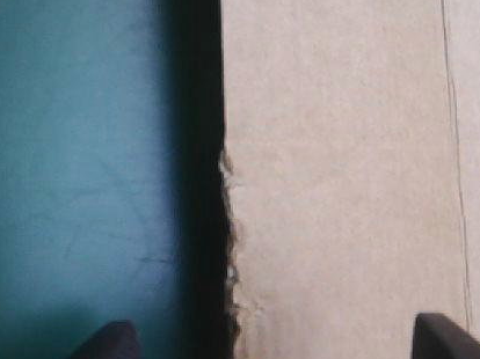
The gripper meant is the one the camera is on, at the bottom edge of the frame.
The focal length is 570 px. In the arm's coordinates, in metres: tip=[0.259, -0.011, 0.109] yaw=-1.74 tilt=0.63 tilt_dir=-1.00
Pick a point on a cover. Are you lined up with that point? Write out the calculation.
Cover: pixel (344, 213)
Where the gripper would land if lowered straight down: (215, 335)
Gap right in the image ≈ 0.039 m
Gap up in the image ≈ 0.031 m
Image right, in the arm's axes = (cos(yaw), sin(yaw)) = (cos(-1.74), sin(-1.74)) = (-0.168, -0.986)
Image up, in the arm's axes = (-sin(yaw), cos(yaw)) = (0.986, -0.168)
Move = gap right × image right + gap up × image up = 0.039 × (-0.168, -0.986) + 0.031 × (0.986, -0.168) = (0.024, -0.044) m
Target = tip + move = (0.259, -0.011) + (0.024, -0.044) = (0.283, -0.055) m
Distance to move = √(0.024² + (-0.044)²) = 0.050 m
Lined up (within 0.02 m)? 0.050 ≥ 0.02, so no
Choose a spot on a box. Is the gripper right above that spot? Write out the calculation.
Box: pixel (368, 190)
Where the gripper would land if lowered straight down: (215, 335)
Gap right in the image ≈ 0.048 m
Gap up in the image ≈ 0.038 m
Image right, in the arm's axes = (cos(yaw), sin(yaw)) = (cos(-1.74), sin(-1.74)) = (-0.168, -0.986)
Image up, in the arm's axes = (-sin(yaw), cos(yaw)) = (0.986, -0.168)
Move = gap right × image right + gap up × image up = 0.048 × (-0.168, -0.986) + 0.038 × (0.986, -0.168) = (0.029, -0.054) m
Target = tip + move = (0.259, -0.011) + (0.029, -0.054) = (0.288, -0.065) m
Distance to move = √(0.029² + (-0.054)²) = 0.061 m
Lined up (within 0.02 m)? 0.061 ≥ 0.02, so no
